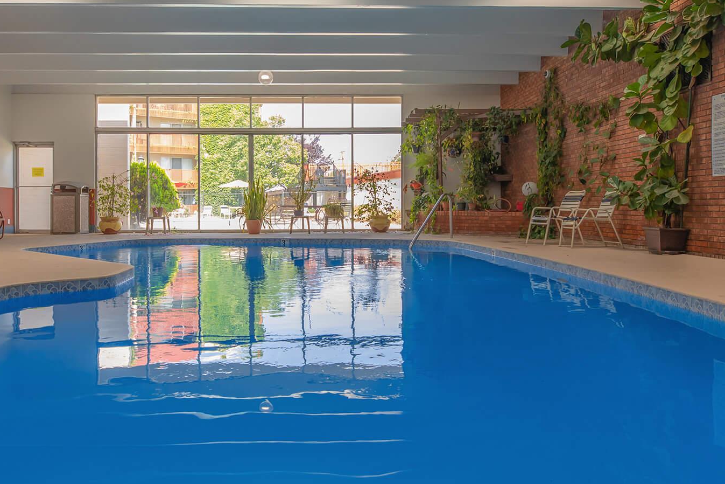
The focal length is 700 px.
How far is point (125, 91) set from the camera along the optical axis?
45.1 feet

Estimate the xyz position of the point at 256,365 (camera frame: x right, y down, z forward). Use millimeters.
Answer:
(-513, 588, 3352)

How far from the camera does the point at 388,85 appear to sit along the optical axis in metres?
13.9

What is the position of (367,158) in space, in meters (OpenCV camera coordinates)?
(0.09, -1.76, 14.61)

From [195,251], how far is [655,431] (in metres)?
8.81

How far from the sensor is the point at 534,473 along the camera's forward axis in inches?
83.0

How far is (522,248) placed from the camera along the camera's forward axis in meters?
9.07

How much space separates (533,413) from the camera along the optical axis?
269 centimetres

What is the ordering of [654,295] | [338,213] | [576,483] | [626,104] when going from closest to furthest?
[576,483], [654,295], [626,104], [338,213]

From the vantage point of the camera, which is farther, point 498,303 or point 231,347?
point 498,303

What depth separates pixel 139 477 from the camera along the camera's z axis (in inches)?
79.3

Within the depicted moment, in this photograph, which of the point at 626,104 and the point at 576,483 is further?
the point at 626,104

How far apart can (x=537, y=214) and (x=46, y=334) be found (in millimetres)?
9357

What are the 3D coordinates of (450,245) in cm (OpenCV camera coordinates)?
(133, 4, 1077)

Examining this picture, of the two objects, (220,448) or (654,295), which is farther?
(654,295)

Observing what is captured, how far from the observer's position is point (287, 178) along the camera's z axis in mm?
14676

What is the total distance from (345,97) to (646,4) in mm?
7419

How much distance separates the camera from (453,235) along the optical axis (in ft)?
39.2

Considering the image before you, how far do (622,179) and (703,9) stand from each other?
2770 millimetres

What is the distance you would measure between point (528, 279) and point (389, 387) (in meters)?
4.29

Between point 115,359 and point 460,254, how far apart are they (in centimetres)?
715

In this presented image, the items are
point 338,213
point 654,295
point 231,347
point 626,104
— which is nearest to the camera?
point 231,347

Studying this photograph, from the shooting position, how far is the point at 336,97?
1442cm
